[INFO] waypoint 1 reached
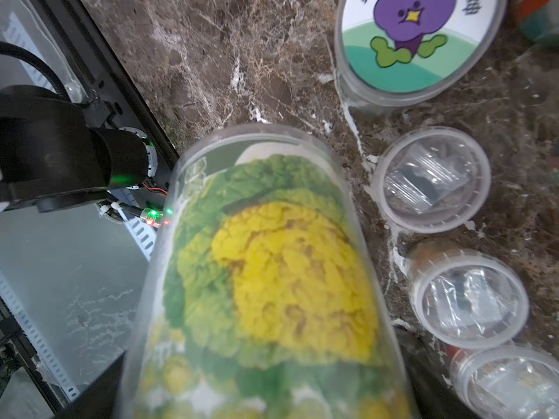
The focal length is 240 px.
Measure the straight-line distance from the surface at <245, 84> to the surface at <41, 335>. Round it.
57 centimetres
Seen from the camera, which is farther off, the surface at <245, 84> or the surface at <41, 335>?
the surface at <41, 335>
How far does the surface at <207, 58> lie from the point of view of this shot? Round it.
25 centimetres
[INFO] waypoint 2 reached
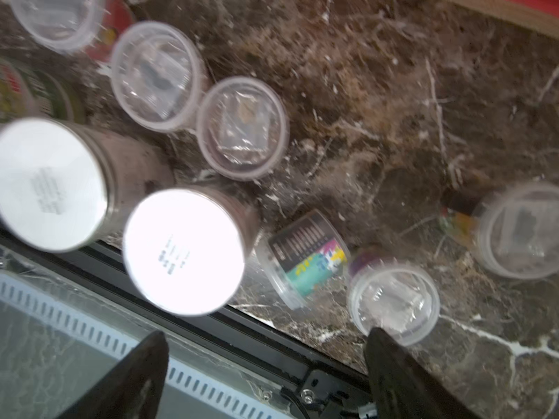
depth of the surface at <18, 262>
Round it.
26 centimetres
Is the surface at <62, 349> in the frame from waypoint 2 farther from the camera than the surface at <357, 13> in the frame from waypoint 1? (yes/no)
yes
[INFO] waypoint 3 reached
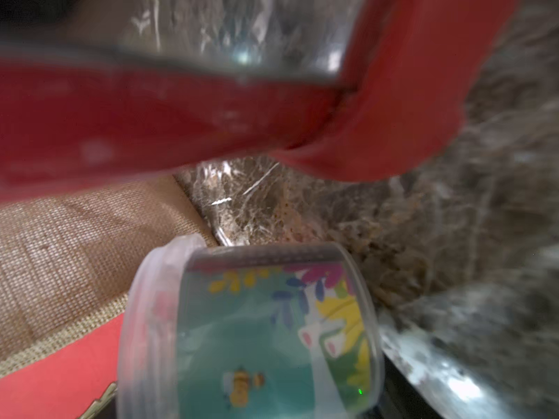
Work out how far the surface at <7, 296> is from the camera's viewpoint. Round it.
12 centimetres
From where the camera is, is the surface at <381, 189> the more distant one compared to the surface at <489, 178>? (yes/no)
yes
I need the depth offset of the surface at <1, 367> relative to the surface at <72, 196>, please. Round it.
-6 centimetres
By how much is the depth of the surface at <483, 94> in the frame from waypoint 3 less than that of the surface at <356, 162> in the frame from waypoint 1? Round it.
17 centimetres
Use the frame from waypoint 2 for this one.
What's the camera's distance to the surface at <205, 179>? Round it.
24 centimetres
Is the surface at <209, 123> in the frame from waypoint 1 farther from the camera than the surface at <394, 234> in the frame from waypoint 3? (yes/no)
yes
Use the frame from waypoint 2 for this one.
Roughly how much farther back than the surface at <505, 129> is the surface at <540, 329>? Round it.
4 centimetres
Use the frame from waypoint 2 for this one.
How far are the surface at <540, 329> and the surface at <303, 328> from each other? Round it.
25 centimetres
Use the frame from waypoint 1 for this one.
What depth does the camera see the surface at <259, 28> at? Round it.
23 centimetres
